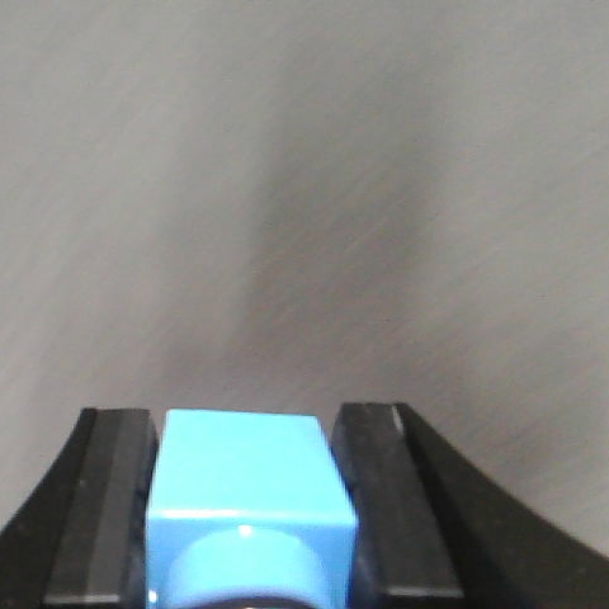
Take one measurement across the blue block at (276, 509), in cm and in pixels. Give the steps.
True size ~ 2.8 cm
Edge pixels: (147, 509), (354, 509)
Size in the image = 354 - 147 = 207 px
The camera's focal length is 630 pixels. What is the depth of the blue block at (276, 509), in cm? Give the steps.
Depth = focal length * true size / size in the image = 630 * 2.8 / 207 = 8.5 cm
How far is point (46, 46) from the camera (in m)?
0.215
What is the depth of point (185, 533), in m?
0.083
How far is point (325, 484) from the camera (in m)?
0.092
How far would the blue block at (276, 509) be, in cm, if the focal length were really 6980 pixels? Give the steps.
Depth = focal length * true size / size in the image = 6980 * 2.8 / 207 = 94.4 cm
